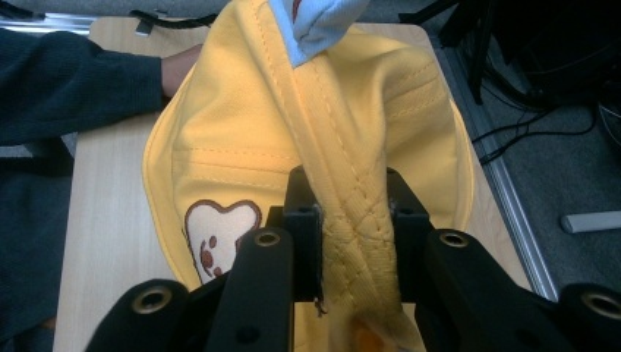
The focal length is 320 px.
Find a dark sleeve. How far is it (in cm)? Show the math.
Location: (76, 85)
Opposite edges: (80, 35), (80, 129)
Apparent span = 129 − 35 = 94 px
Real span ≈ 11.4 cm
Distance from the camera = focal length × real span ÷ apparent span = 320 × 11.4 ÷ 94 = 38.8 cm
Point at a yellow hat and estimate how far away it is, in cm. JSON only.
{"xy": [293, 115], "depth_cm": 8.6}
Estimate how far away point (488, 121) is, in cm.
142.4
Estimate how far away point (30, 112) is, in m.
0.376
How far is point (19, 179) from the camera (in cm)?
42.8
